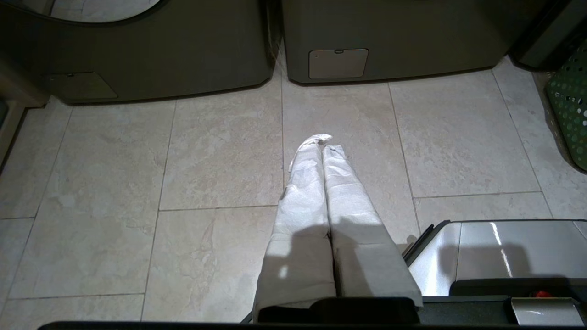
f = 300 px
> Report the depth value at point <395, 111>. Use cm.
approximately 90.9 centimeters
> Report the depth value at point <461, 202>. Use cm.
approximately 77.7 centimeters
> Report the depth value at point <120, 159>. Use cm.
approximately 90.0 centimeters
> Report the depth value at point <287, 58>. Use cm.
approximately 89.3 centimeters
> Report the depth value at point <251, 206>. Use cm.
approximately 81.1 centimeters
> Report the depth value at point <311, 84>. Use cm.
approximately 96.9 centimeters
